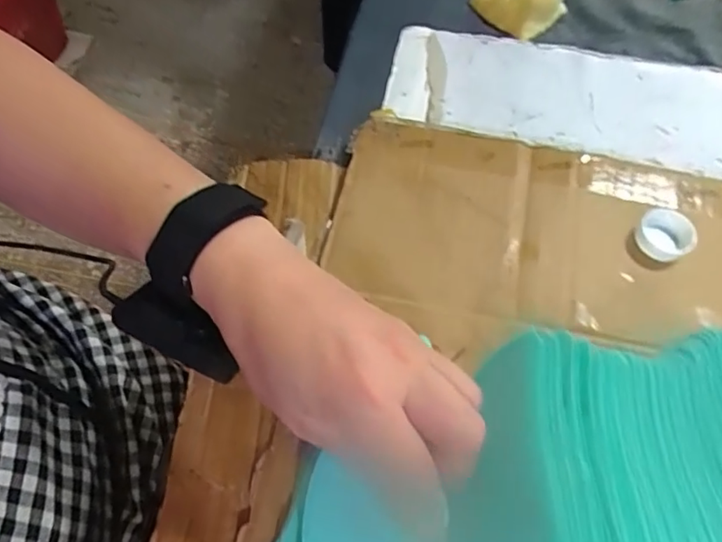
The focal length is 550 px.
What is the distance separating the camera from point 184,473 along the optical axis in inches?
11.64

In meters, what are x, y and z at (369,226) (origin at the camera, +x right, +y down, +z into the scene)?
(0.005, -0.029, 0.361)

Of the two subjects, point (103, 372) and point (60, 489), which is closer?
point (60, 489)

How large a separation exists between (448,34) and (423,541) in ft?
1.301

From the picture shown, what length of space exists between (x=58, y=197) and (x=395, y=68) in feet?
0.917

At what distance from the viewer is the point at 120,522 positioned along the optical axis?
0.369 metres

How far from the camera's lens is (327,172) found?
39.9 cm

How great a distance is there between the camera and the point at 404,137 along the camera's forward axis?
1.304ft

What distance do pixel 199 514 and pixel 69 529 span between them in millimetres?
102

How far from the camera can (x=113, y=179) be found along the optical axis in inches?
10.94

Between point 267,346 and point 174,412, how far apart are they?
0.798 ft

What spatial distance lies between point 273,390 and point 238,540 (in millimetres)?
87

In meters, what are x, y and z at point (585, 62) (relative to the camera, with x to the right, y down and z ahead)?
(0.184, -0.170, 0.454)

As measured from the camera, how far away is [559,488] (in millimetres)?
243

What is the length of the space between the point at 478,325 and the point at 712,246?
0.554 feet

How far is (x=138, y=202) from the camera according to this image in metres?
0.270

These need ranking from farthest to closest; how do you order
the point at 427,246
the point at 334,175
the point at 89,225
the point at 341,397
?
the point at 334,175, the point at 427,246, the point at 89,225, the point at 341,397

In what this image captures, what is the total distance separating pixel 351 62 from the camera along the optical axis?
735mm

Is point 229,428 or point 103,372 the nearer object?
point 229,428

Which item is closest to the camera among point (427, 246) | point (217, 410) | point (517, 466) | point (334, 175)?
point (517, 466)

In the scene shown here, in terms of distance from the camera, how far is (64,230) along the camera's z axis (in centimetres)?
30.2

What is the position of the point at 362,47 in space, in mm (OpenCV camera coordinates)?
(2, -283, 699)

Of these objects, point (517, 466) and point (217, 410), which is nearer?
point (517, 466)
